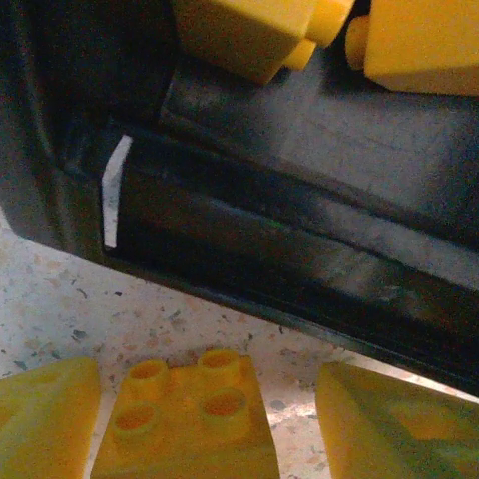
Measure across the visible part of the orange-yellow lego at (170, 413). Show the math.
Physical span: about 2.9 cm
Opposite edges: (112, 413), (265, 413)
Apparent span = 265 - 112 = 153 px
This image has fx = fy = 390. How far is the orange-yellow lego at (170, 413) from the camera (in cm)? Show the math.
Depth = focal length * physical span / apparent span = 390 * 2.9 / 153 = 7.4 cm
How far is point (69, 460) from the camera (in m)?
0.076
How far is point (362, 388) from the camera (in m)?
0.075
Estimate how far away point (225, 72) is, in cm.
7.8
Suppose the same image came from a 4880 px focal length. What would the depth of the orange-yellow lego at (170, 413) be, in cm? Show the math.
Depth = focal length * physical span / apparent span = 4880 * 2.9 / 153 = 92.5 cm
